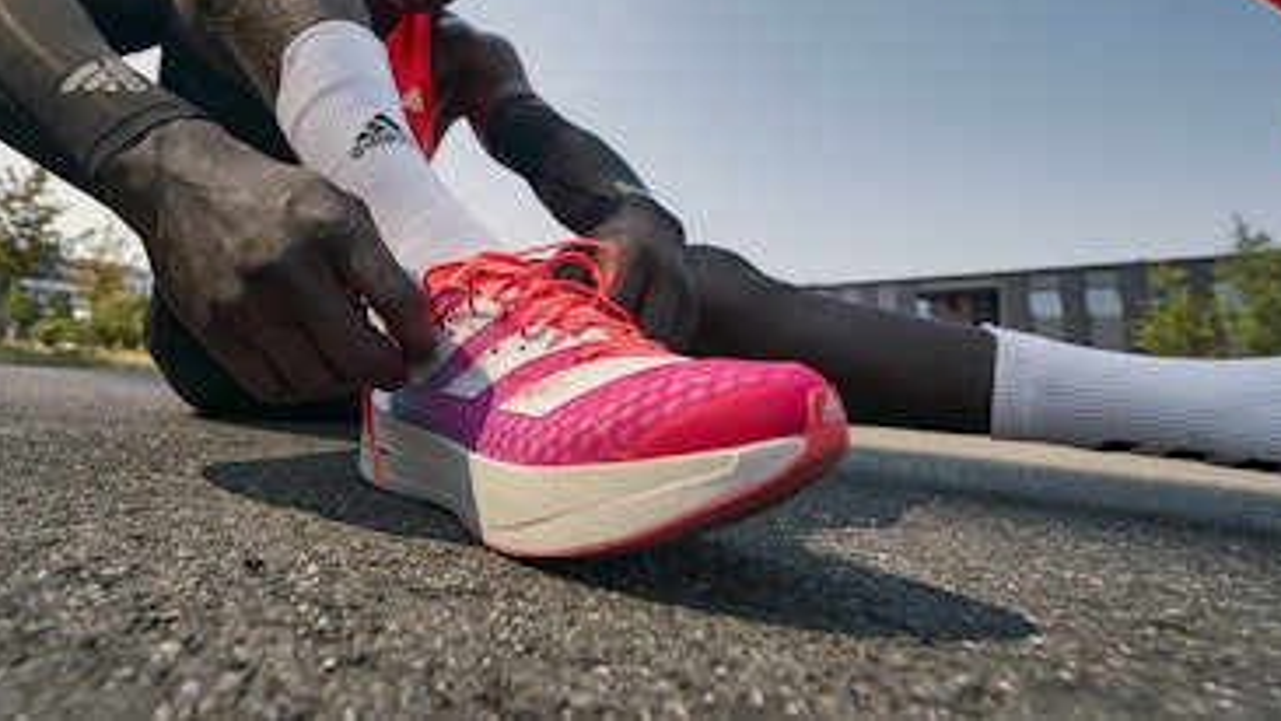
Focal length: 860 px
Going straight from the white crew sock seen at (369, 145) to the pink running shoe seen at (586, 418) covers 25.6 cm.
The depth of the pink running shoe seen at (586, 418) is 37.7 cm.
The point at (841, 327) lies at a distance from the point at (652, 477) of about 38.0 cm.
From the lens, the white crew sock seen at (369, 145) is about 54.6 cm away.
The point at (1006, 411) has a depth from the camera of 62.0 cm.
